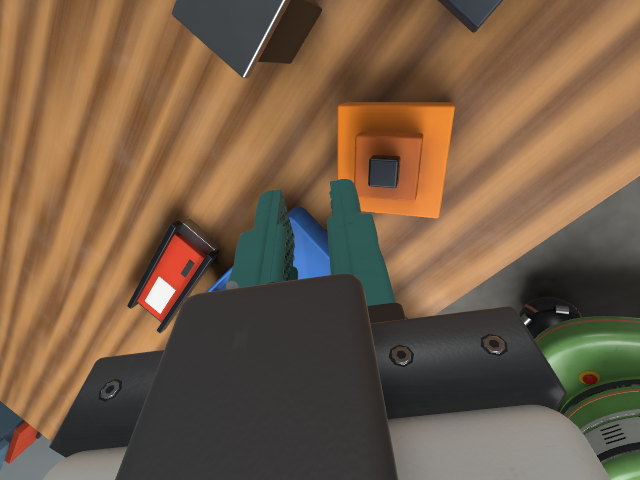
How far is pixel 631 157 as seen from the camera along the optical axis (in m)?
0.25

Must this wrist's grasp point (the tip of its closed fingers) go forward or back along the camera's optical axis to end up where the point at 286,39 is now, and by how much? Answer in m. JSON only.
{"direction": "forward", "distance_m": 0.101}

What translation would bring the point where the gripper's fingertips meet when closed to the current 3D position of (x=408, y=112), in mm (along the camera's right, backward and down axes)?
(72, -102, -84)

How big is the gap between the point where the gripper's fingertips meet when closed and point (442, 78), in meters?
0.19

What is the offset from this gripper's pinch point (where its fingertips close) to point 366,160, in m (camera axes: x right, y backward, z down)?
(0.041, -0.108, -0.049)

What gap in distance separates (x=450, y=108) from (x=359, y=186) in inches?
3.44

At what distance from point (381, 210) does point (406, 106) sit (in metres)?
0.09

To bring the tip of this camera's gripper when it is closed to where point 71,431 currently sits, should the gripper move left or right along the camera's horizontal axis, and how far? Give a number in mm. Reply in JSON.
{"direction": "left", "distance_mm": 44}

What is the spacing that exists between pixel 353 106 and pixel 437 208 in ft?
0.35

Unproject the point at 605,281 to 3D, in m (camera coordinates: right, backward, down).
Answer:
(0.880, -1.046, 0.128)

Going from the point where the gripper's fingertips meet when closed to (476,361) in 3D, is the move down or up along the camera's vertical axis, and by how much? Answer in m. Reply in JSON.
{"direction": "down", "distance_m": 0.036}

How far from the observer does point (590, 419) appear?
0.85 metres

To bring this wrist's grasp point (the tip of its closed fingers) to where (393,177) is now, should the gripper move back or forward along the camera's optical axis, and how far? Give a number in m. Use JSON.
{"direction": "forward", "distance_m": 0.093}

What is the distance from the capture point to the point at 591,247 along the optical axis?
1.02 m

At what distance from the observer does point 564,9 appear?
9.07 inches

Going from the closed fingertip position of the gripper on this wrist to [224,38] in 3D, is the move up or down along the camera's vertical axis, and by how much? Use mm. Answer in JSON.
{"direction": "up", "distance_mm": 119}

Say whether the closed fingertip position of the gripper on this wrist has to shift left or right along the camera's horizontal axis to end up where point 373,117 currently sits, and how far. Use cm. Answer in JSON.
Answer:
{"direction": "right", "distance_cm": 4.7}

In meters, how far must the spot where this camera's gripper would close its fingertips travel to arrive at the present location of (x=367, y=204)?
0.15

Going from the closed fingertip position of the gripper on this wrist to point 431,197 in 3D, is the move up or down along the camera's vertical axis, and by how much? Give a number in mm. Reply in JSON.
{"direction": "up", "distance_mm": 22}

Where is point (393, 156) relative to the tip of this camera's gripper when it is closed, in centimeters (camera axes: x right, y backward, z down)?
(5.9, -9.6, -4.9)
